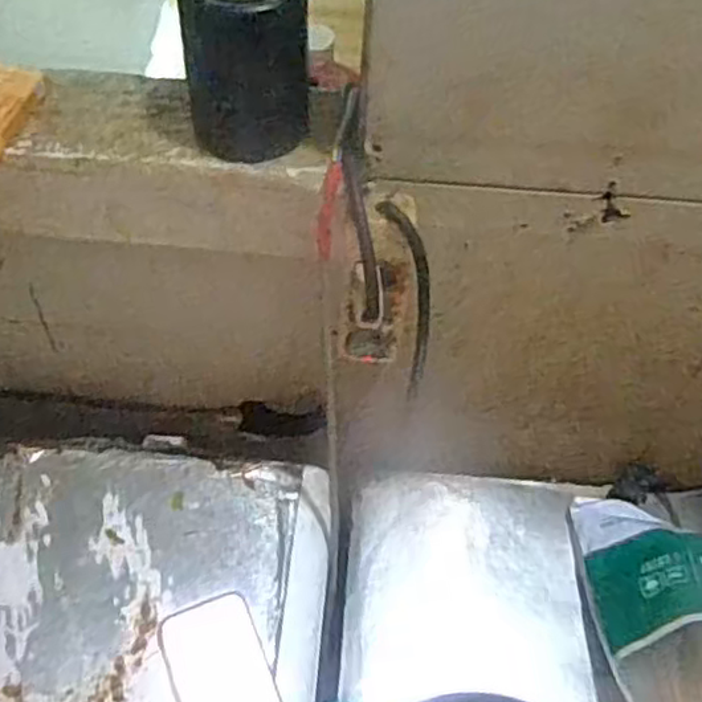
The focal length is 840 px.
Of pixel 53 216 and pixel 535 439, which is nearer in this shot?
pixel 53 216

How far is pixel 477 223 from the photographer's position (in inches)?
26.10

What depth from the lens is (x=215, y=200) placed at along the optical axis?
2.137 ft

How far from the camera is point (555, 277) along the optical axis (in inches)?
27.94

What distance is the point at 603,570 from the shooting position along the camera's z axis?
2.710ft

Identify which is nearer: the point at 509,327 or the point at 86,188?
the point at 86,188

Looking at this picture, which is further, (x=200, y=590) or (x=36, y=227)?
(x=200, y=590)

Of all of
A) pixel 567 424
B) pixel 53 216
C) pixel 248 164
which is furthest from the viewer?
pixel 567 424

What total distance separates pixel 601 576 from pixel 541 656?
0.110 meters

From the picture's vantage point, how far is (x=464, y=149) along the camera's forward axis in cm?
60.3

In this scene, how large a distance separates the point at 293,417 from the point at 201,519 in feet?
0.515

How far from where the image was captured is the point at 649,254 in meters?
0.676

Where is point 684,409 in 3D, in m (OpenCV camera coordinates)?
(0.338, 0.060, 0.850)

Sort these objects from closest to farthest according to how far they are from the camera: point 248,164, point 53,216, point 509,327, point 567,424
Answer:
1. point 248,164
2. point 53,216
3. point 509,327
4. point 567,424

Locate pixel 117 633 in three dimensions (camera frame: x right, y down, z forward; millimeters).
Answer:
(-213, 257, 761)

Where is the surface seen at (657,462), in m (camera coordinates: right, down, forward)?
(0.334, 0.122, 0.913)

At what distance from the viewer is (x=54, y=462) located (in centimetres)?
87.2

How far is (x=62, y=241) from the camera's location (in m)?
0.727

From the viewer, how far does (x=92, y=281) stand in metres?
0.780

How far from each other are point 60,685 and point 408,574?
364mm

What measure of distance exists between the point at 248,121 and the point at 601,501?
58.9cm

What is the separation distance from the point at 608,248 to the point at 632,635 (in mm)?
380

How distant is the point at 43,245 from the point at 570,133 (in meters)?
0.450
